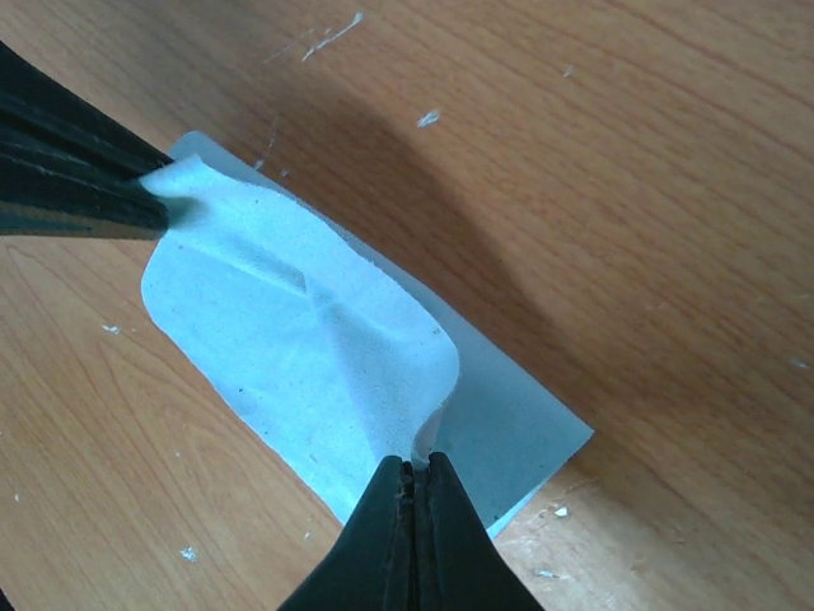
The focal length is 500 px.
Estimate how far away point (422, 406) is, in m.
0.111
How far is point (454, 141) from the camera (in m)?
0.122
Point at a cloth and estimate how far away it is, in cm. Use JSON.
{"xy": [305, 331], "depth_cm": 14.0}
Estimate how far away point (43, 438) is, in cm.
19.1
